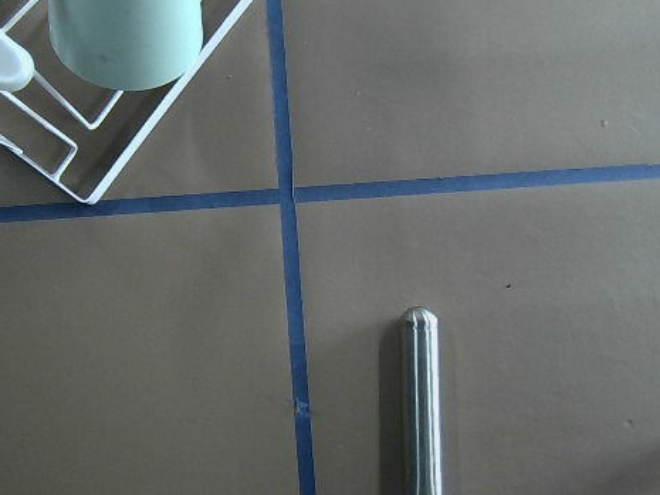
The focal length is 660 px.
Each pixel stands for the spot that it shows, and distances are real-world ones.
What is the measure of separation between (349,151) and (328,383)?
0.147 m

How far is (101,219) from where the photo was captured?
408 millimetres

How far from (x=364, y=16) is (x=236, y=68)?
88mm

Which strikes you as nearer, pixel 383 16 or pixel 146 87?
pixel 146 87

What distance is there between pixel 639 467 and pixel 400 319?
0.177m

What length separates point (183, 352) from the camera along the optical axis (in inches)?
16.00

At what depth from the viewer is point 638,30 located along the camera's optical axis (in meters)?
0.435

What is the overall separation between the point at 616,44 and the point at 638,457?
263 mm

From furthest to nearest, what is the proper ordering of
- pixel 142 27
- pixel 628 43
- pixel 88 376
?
pixel 628 43 > pixel 88 376 > pixel 142 27

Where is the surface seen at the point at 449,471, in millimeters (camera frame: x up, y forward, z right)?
(-140, 413, 74)

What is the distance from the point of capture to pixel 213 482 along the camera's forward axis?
0.403 meters

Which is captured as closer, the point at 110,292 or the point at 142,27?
the point at 142,27

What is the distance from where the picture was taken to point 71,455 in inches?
15.69

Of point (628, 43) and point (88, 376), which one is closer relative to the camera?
point (88, 376)

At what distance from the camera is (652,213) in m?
0.430

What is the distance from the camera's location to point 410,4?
0.427m

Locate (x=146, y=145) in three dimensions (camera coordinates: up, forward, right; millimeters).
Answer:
(64, 412, -115)

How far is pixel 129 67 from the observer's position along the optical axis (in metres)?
0.308

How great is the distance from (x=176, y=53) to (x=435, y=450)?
266mm

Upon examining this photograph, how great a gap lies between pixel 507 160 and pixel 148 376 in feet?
0.864

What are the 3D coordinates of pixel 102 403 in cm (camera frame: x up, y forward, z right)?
(-9.7, 40.2, -14.0)

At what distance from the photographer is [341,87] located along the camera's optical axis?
1.383 feet

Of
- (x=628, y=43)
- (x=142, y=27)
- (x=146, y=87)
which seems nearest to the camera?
(x=142, y=27)
